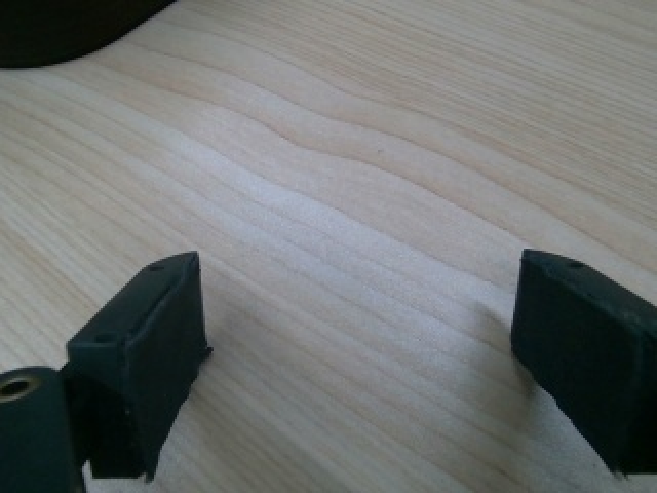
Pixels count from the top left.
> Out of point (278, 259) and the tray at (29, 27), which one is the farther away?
the tray at (29, 27)
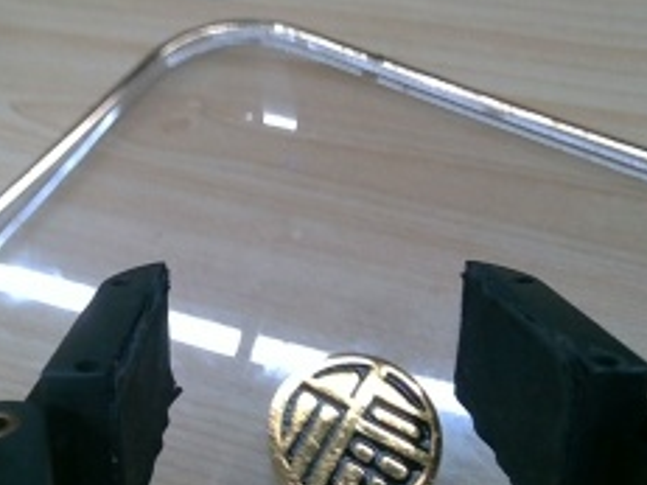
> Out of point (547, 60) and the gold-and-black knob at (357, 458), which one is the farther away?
point (547, 60)
